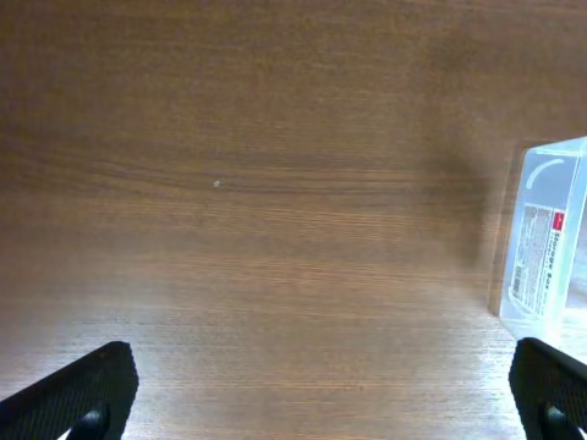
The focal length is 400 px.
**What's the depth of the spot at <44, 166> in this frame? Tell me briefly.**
Approximately 35.9 cm.

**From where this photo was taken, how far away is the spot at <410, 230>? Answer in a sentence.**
It's about 34.6 cm away.

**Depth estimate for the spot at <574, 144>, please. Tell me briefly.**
Approximately 26.3 cm.

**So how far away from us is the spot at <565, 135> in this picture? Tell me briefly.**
Roughly 32.6 cm from the viewpoint.

